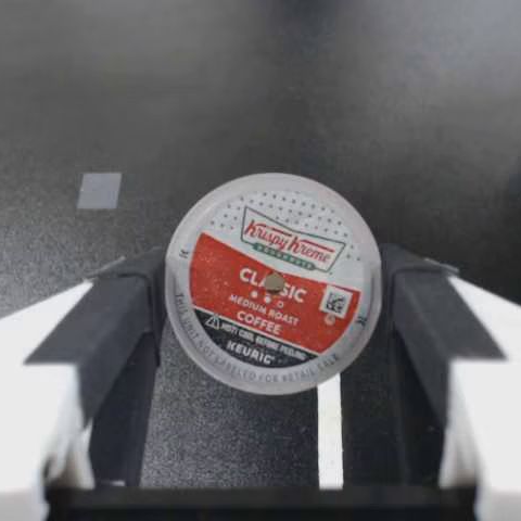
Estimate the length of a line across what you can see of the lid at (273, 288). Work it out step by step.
True size ≈ 3.8 cm
Endpoints: (273, 174), (273, 393)
Size in the image = 393 - 174 = 219 px
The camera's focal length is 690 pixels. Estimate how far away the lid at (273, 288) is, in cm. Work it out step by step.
Distance from the camera = focal length · true size / size in the image = 690 · 3.8 / 219 = 12.0 cm
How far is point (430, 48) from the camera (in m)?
0.372
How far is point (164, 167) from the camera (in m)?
0.334
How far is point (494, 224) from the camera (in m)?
0.312
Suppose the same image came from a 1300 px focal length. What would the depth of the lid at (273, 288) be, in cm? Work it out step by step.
Distance from the camera = focal length · true size / size in the image = 1300 · 3.8 / 219 = 22.6 cm
